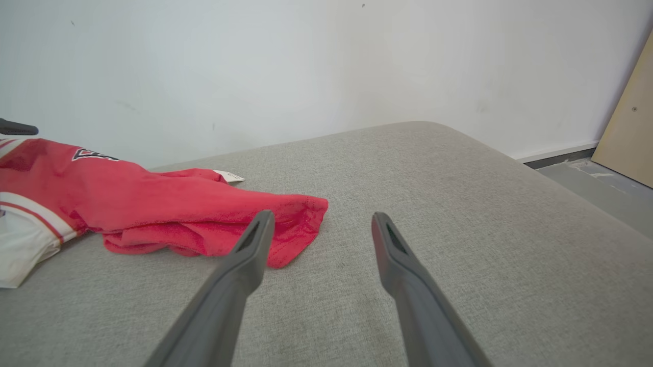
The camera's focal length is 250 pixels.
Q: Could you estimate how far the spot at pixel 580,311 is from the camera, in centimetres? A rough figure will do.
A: 15 cm.
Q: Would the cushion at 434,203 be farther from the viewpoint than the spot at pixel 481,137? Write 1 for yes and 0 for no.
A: 0
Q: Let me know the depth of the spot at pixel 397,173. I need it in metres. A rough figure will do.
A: 0.30 m.
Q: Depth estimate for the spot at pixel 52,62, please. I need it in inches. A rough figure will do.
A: 18 in.
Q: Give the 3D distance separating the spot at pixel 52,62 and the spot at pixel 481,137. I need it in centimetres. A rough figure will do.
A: 105 cm.
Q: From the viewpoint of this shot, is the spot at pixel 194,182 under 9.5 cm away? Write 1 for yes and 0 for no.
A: 0
